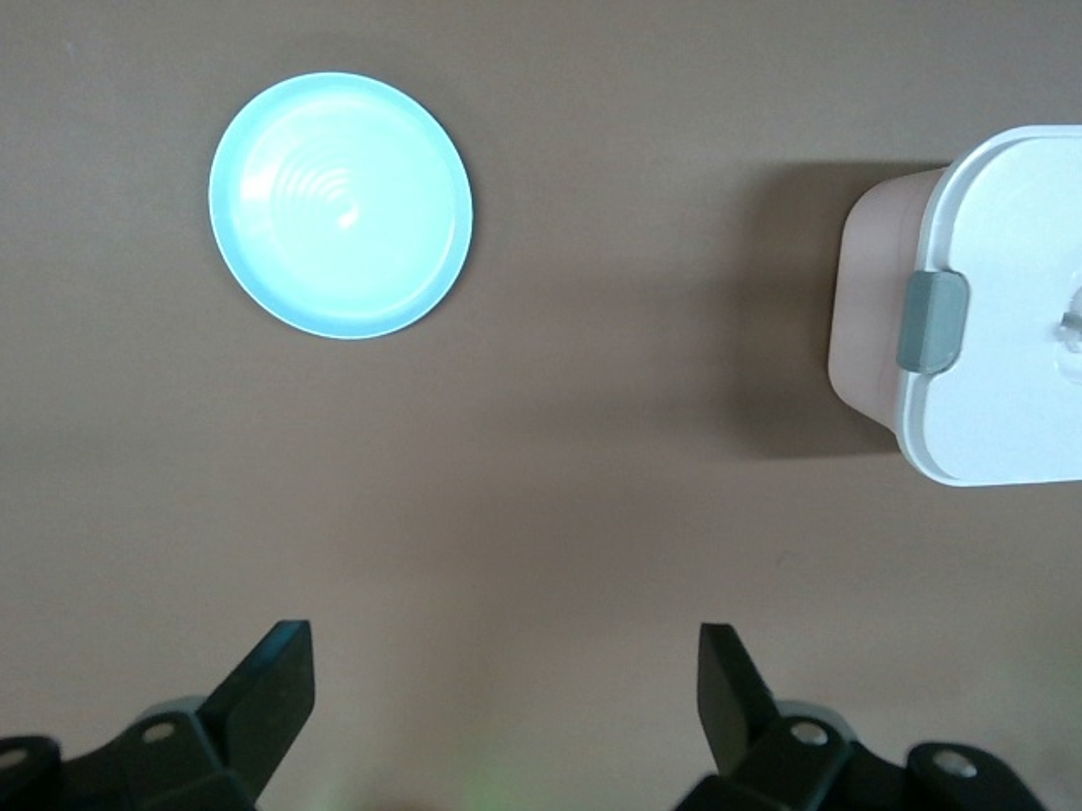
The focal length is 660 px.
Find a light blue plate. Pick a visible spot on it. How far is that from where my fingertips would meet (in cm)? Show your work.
Where the fingertips would meet: pixel (505, 660), depth ≈ 16.4 cm
Light blue plate: pixel (344, 206), depth ≈ 48.5 cm
Ahead = object depth - fingertip depth = 48.5 - 16.4 = 32.1 cm
Right of the fingertips ≈ -14.0 cm
Down from the fingertips ≈ -21.5 cm
Straight-line distance = √(ahead² + right² + down²) = √(32.1² + (-14.0)² + (-21.5)²) = 41.1 cm
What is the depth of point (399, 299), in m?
0.508
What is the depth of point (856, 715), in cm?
70.4
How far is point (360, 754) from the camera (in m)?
0.623
